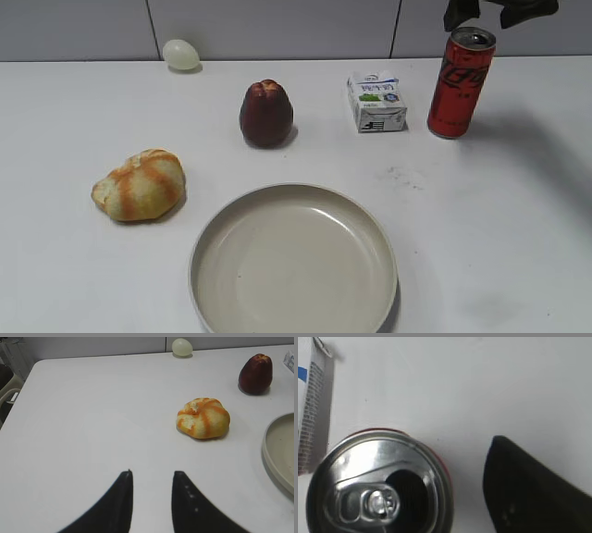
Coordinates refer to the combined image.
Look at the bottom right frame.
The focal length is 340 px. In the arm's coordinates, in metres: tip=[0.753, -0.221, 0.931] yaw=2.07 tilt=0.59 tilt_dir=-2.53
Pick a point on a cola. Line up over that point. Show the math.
Cola: pixel (380, 506)
Where the gripper would land: (392, 466)
Gap right in the picture ≈ -0.004 m
Gap up in the picture ≈ -0.014 m
Picture right, in the arm's axes = (cos(yaw), sin(yaw)) = (cos(2.07), sin(2.07)) = (-0.479, 0.878)
Picture up, in the arm's axes = (-sin(yaw), cos(yaw)) = (-0.878, -0.479)
Move = gap right × picture right + gap up × picture up = -0.004 × (-0.479, 0.878) + (-0.014) × (-0.878, -0.479) = (0.014, 0.003) m
New position = tip + move = (0.753, -0.221) + (0.014, 0.003) = (0.767, -0.218) m
Distance to move = √(0.014² + 0.003²) = 0.014 m
Already lined up (within 0.02 m)? 0.014 < 0.02, so yes
